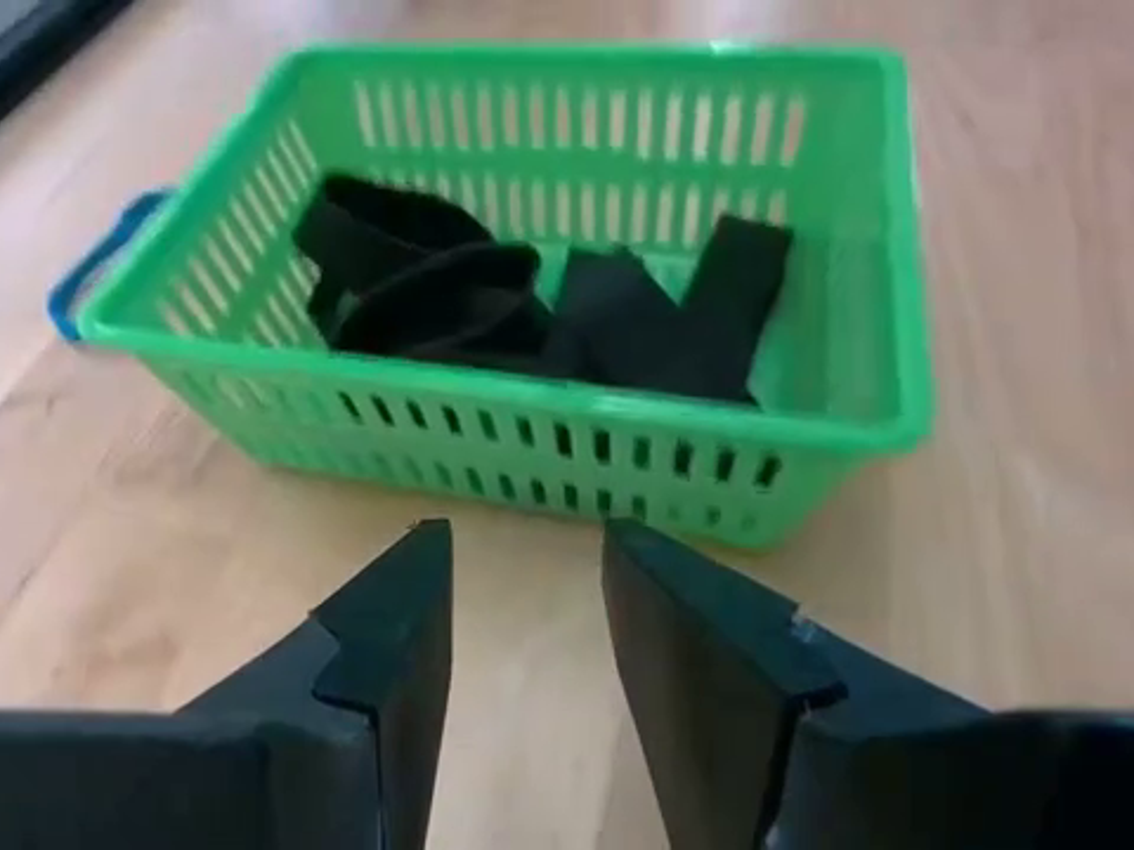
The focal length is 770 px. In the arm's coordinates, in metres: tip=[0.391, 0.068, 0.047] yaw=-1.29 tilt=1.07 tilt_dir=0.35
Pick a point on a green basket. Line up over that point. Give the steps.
Green basket: at (591, 142)
Spot straight below the gripper: (545, 701)
Offset right in the picture ≈ 0.023 m
Offset up in the picture ≈ 0.128 m
Picture right, in the arm's axes = (cos(yaw), sin(yaw)) = (cos(-1.29), sin(-1.29)) = (0.277, -0.961)
Picture up, in the arm's axes = (-sin(yaw), cos(yaw)) = (0.961, 0.277)
Move = offset right × picture right + offset up × picture up = 0.023 × (0.277, -0.961) + 0.128 × (0.961, 0.277) = (0.129, 0.013) m
New position = tip + move = (0.391, 0.068) + (0.129, 0.013) = (0.520, 0.081) m
Distance to move = √(0.129² + 0.013²) = 0.130 m
Already lined up (within 0.02 m)? 0.130 ≥ 0.02, so no
